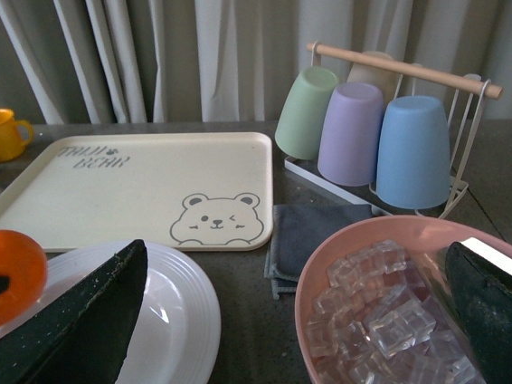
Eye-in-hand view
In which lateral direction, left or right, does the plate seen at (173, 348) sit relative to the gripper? Left for the plate seen at (173, 348).
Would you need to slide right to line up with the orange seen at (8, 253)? No
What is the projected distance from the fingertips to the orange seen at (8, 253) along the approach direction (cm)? Roughly 13.0cm.
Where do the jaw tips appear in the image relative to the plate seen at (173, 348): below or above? In the image, the jaw tips are above the plate seen at (173, 348).
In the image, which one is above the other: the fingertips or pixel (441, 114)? In the image, pixel (441, 114) is above the fingertips.
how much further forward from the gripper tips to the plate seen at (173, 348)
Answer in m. The plate seen at (173, 348) is 0.114m ahead.
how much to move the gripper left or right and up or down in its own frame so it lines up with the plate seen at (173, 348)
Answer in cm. The gripper should go 8.9cm left and 21.6cm down.
